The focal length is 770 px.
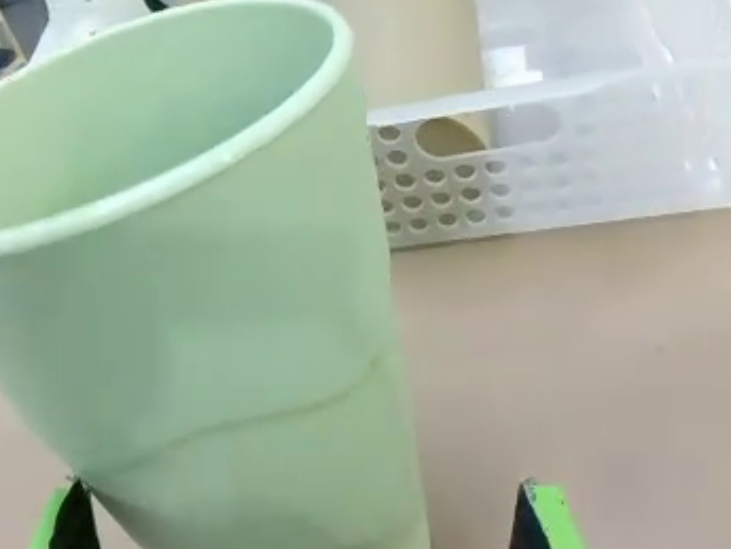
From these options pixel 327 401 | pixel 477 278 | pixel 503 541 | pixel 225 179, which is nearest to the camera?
pixel 225 179

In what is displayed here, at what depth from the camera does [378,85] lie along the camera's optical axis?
30.8cm

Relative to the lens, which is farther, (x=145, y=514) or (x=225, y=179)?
(x=145, y=514)

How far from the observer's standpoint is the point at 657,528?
204mm

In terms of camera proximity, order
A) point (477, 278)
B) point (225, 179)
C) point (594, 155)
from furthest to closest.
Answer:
1. point (477, 278)
2. point (594, 155)
3. point (225, 179)

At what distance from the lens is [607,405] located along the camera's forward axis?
0.792 ft

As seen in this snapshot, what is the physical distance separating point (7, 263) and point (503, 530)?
178 mm

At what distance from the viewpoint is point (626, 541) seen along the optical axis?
205 millimetres

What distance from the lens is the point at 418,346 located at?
0.283m

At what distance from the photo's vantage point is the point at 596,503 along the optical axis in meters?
0.217

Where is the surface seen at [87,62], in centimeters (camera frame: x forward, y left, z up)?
(12.8, 4.9, 3.8)

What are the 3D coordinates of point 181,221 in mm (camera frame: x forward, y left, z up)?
(82, 20, 6)

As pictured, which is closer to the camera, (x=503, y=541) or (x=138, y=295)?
(x=138, y=295)

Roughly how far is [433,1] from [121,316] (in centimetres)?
29.1

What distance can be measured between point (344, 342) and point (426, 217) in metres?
0.204

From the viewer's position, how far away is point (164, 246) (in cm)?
8.3

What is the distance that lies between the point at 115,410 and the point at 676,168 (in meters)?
0.242

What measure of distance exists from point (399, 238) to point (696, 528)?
0.170 meters

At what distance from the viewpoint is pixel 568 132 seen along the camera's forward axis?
0.267m

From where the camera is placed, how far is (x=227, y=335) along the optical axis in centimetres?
9.5

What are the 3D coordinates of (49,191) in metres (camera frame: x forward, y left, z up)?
(0.132, 0.057, 0.015)

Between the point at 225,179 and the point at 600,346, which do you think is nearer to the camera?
the point at 225,179

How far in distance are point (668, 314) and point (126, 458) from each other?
0.693 feet
